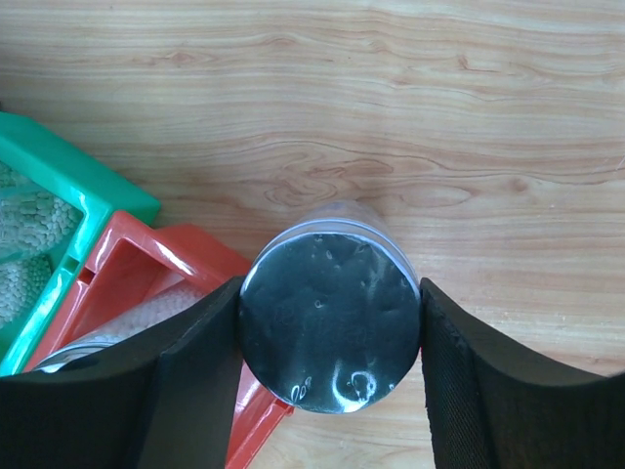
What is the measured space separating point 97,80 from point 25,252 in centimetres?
11.5

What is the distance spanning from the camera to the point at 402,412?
11.07 inches

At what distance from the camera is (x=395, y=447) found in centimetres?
28.5

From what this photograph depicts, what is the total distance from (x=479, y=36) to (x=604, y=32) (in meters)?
0.076

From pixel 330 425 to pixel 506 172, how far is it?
0.205 meters

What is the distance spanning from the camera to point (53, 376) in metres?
0.065

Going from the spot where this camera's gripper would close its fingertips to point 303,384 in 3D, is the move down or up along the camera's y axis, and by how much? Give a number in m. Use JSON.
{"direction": "down", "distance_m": 0.025}

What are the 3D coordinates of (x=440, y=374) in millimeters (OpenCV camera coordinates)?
(32, 35, 102)

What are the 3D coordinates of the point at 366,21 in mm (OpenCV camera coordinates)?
(34, -130, 252)

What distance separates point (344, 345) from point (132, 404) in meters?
0.064

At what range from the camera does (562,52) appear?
0.788ft

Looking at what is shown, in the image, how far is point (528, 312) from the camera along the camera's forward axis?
26.3 cm

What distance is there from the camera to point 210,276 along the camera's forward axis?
205 mm

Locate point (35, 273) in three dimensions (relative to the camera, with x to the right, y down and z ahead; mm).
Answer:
(-172, 24, 277)

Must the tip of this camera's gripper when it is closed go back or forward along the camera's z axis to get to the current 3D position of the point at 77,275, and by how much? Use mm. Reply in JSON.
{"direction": "forward", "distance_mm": 59}

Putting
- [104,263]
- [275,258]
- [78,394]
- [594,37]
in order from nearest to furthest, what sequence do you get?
[78,394]
[275,258]
[104,263]
[594,37]

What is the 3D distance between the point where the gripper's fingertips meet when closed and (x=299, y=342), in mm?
31

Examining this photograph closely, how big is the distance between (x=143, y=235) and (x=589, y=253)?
261 millimetres

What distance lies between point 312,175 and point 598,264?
19.3 centimetres

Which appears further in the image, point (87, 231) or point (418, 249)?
point (418, 249)

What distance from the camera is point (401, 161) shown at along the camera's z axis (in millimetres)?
260

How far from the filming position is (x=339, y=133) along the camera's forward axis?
26.2cm

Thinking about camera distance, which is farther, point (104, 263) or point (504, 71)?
point (504, 71)

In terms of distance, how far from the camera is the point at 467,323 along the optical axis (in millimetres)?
96

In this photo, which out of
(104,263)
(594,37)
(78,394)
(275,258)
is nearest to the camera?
(78,394)

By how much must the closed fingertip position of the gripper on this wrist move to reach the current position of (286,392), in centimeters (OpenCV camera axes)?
(-1.5, 2.8, -2.4)

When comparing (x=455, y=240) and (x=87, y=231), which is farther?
(x=455, y=240)
